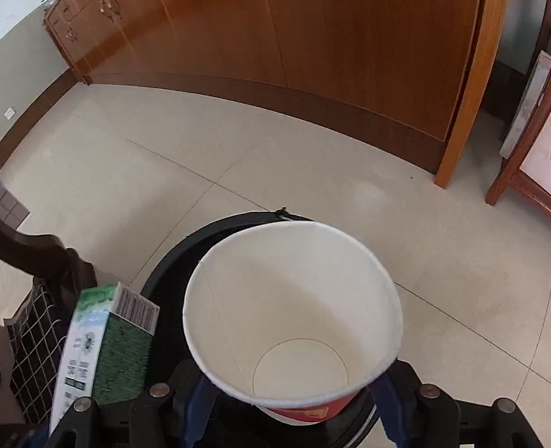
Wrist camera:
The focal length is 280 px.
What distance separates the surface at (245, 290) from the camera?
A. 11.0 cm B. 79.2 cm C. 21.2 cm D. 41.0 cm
A

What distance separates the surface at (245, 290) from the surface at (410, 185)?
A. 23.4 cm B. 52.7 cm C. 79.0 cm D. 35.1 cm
B

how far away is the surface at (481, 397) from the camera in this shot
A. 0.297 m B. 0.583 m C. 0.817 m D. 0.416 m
A

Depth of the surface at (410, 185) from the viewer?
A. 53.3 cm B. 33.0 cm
A

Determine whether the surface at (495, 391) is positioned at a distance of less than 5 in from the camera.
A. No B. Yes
A

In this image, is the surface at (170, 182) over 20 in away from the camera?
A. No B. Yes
B

